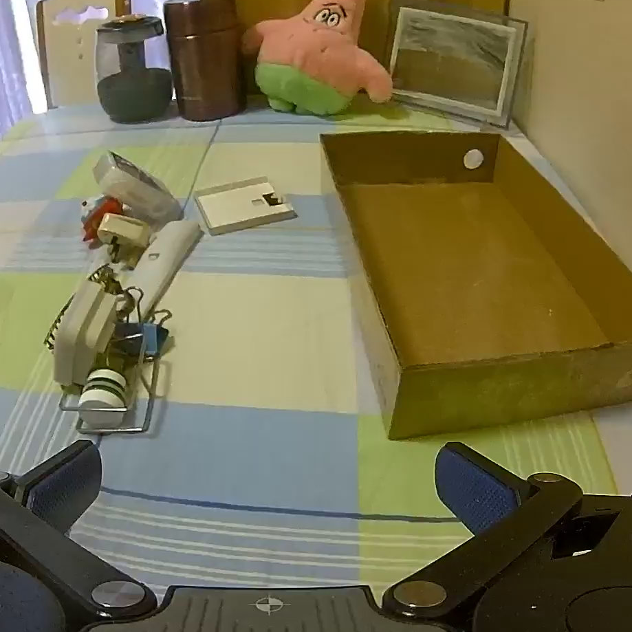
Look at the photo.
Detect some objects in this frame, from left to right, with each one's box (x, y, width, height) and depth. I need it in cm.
1. dark glass jar: [96, 14, 77, 109], 71.0 cm
2. white remote control: [124, 220, 79, 100], 43.9 cm

